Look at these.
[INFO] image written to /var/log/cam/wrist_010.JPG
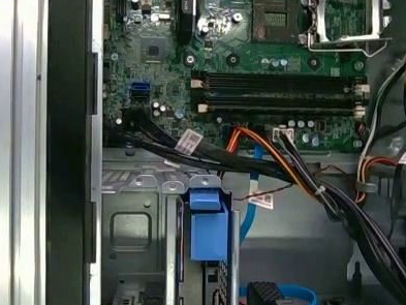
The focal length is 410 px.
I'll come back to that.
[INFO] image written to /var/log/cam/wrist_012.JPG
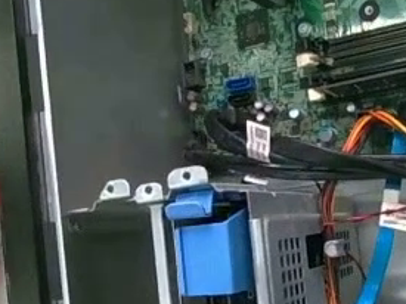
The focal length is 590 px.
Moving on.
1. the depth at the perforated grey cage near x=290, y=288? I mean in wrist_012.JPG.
~23.4cm.
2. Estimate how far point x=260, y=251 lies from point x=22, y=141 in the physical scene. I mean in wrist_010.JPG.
~24.5cm.
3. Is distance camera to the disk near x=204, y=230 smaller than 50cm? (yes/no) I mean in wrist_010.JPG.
Yes.
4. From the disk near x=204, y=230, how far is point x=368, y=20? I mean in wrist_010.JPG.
~26.2cm.
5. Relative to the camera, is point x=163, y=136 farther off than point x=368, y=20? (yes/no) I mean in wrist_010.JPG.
No.
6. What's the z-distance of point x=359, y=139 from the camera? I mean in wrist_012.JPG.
~29.3cm.
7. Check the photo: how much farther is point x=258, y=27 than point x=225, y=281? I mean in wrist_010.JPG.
~13.2cm.
